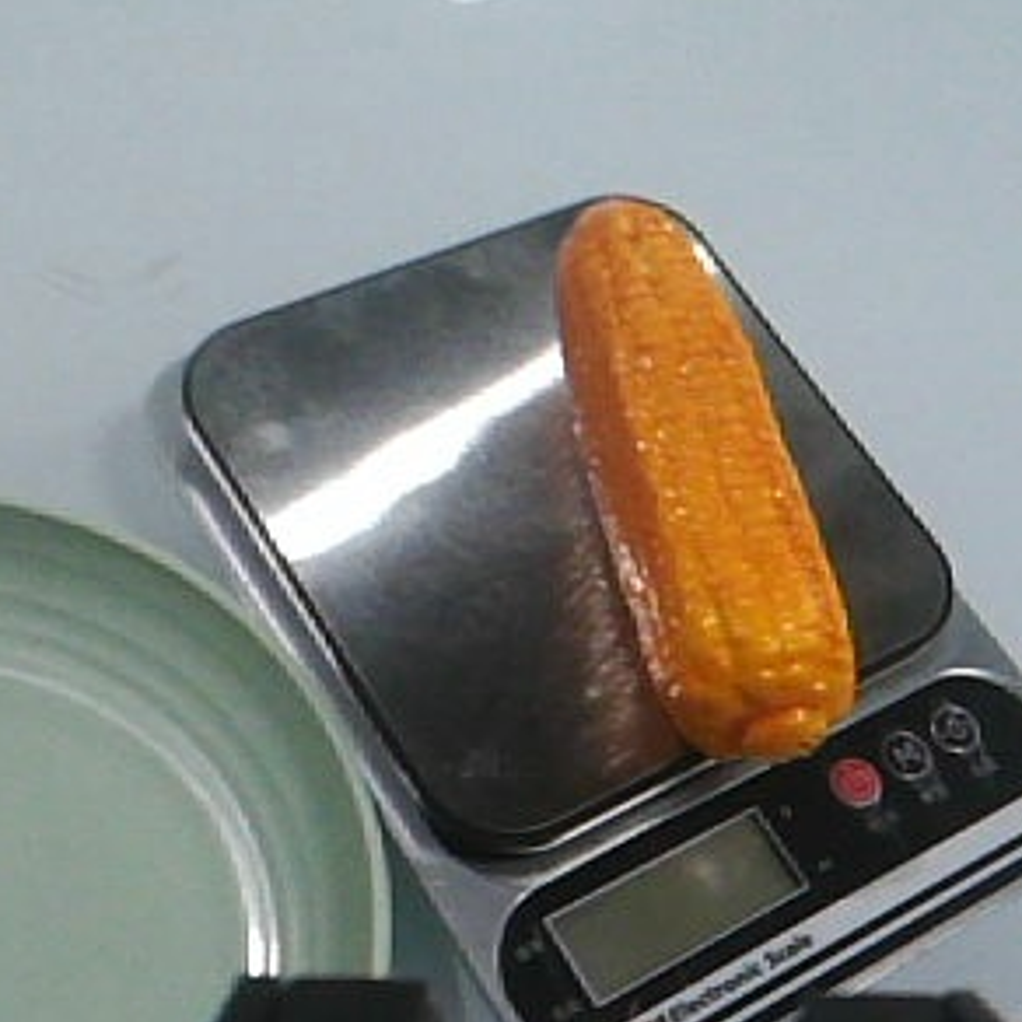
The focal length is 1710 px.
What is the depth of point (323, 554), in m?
0.365
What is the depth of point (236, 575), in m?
0.376
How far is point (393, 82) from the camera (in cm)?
48.9
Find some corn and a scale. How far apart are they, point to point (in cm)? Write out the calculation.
Corn: at (726, 582), depth ≈ 33.2 cm
Scale: at (649, 897), depth ≈ 35.6 cm
Offset in the image plane ≈ 6.6 cm
Depth offset = 35.6 - 33.2 = 2.4 cm
Total distance = sqrt(offset in the image plane^2 + depth offset^2) = sqrt(6.6^2 + 2.4^2) = 7.0 cm
